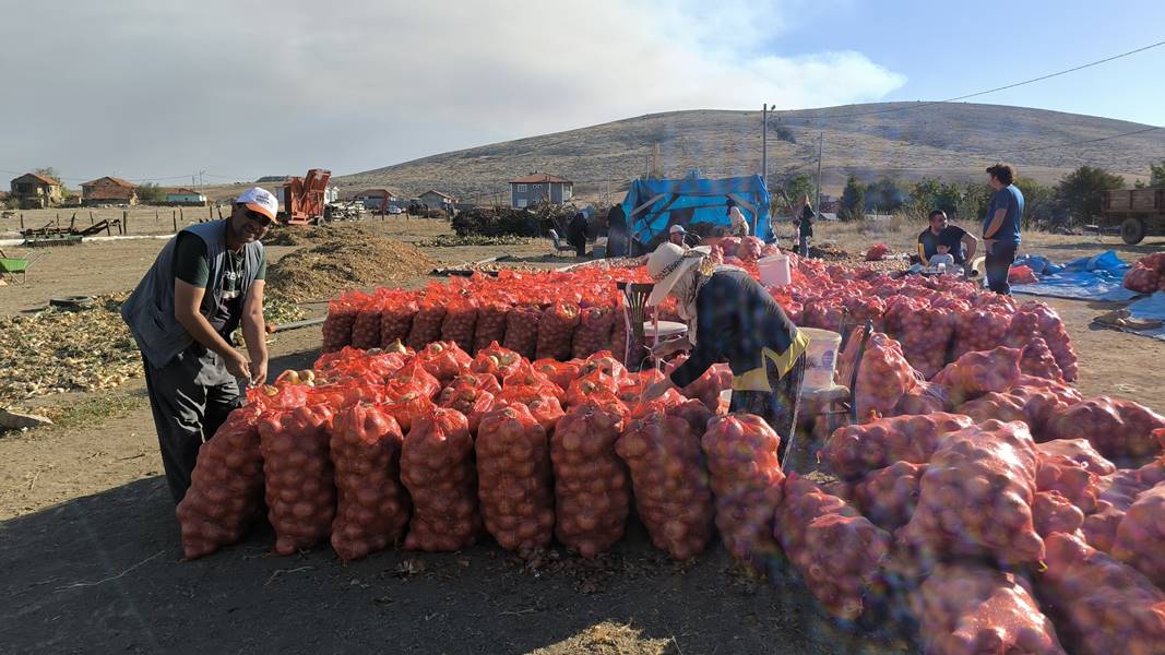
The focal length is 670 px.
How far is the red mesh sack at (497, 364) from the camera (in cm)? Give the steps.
Endpoints: (477, 352), (514, 372)
True size ≈ 27.5 cm
Size in pixels = sqrt((514 - 477)^2 + (372 - 352)^2) = 42 px
Depth = focal length * true size / size in pixels = 670 * 27.5 / 42 = 438.7 cm
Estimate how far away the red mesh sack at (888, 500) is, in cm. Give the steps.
Endpoints: (853, 494), (919, 494)
True size ≈ 25.6 cm
Size in pixels = 919 - 853 = 66 px
Depth = focal length * true size / size in pixels = 670 * 25.6 / 66 = 259.9 cm
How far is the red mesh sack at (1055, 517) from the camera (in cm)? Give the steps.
Endpoints: (1033, 515), (1084, 515)
True size ≈ 17.1 cm
Size in pixels = 1084 - 1033 = 51 px
Depth = focal length * true size / size in pixels = 670 * 17.1 / 51 = 224.6 cm
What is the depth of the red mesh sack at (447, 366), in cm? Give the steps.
Endpoints: (427, 345), (460, 374)
True size ≈ 28.9 cm
Size in pixels = sqrt((460 - 427)^2 + (374 - 345)^2) = 44 px
Depth = focal length * true size / size in pixels = 670 * 28.9 / 44 = 440.1 cm
